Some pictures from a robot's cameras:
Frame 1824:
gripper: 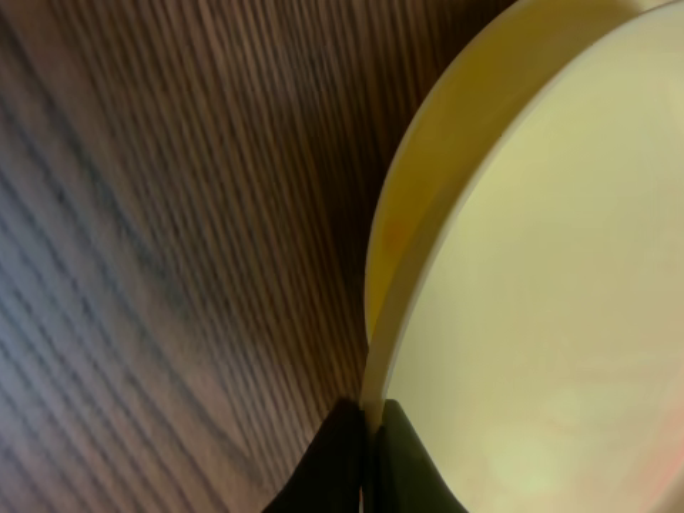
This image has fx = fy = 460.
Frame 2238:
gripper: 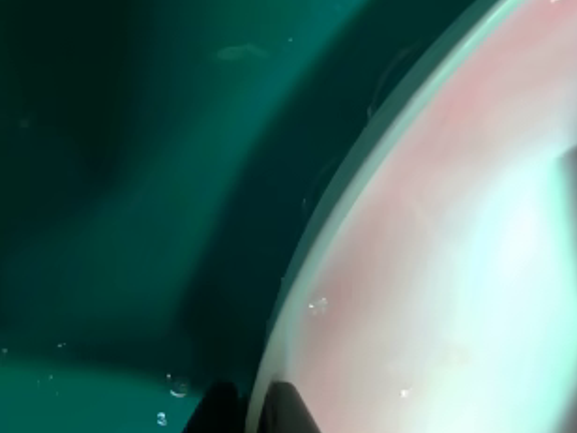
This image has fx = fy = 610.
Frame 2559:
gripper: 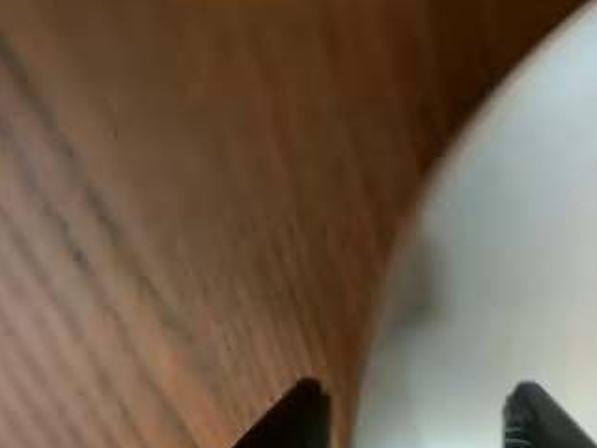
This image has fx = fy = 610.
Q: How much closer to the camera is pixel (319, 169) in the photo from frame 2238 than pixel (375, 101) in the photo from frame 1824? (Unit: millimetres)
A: 53mm
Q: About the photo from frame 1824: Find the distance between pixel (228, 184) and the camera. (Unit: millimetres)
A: roughly 137mm
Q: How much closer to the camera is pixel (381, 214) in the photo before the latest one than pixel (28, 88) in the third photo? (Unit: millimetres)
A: 52mm
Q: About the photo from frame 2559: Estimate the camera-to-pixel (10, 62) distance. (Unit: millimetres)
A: roughly 143mm
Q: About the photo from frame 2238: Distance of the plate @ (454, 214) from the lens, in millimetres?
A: roughly 96mm
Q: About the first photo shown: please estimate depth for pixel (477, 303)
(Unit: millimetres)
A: roughly 124mm
